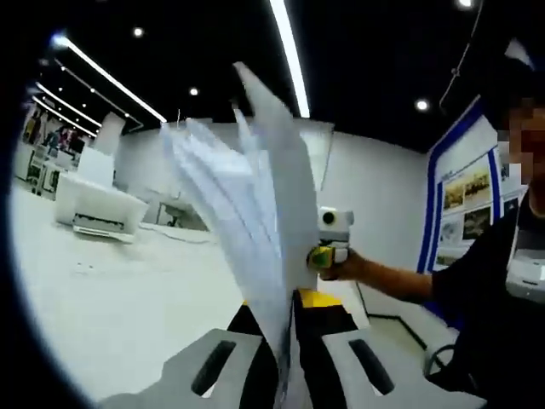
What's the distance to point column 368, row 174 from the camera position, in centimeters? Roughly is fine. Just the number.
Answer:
232
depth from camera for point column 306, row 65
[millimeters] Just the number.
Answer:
1762
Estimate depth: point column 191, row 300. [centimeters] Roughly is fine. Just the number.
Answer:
30
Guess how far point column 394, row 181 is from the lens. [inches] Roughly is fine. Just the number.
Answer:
87
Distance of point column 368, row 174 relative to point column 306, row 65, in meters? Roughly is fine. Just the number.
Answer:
1.70
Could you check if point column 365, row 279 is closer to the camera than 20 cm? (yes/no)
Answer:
no
